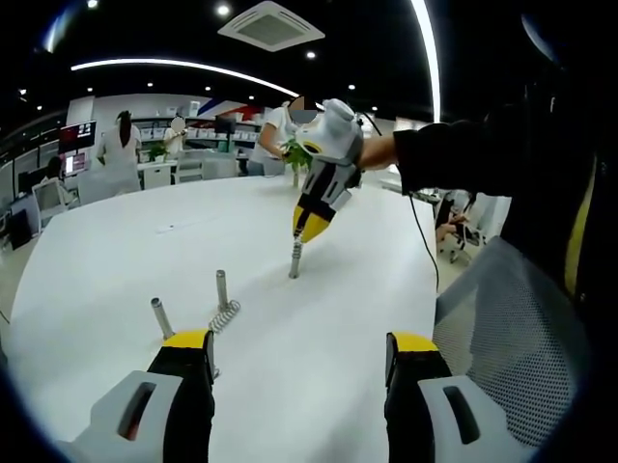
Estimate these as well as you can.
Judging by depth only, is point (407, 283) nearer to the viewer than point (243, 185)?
Yes

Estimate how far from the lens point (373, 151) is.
Around 10.3 inches

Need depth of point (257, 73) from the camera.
Around 134.9 inches

